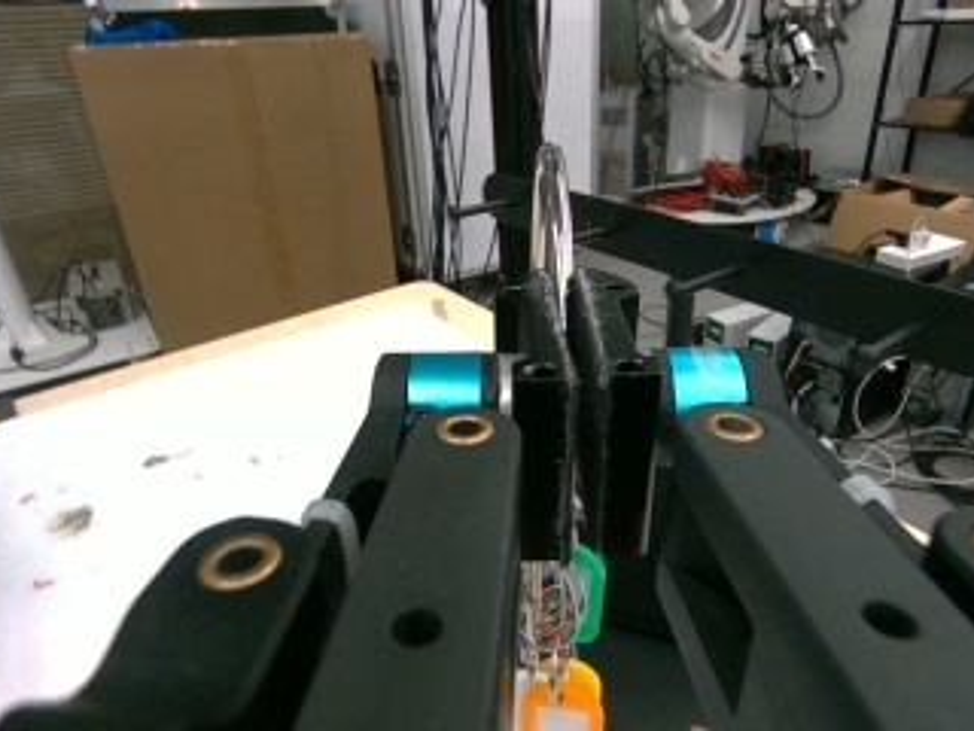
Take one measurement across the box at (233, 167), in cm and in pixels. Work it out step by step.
Physical span: about 72.1 cm
Endpoints: (118, 201), (378, 126)
Span in pixels = sqrt((378 - 118)^2 + (201 - 126)^2) = 271 px
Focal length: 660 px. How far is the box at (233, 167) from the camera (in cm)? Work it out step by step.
Depth = focal length * physical span / span in pixels = 660 * 72.1 / 271 = 175.6 cm
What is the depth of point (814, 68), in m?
2.929
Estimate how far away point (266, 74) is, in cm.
171.2
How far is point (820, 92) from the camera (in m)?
3.161
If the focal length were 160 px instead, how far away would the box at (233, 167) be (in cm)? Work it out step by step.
Depth = focal length * physical span / span in pixels = 160 * 72.1 / 271 = 42.6 cm
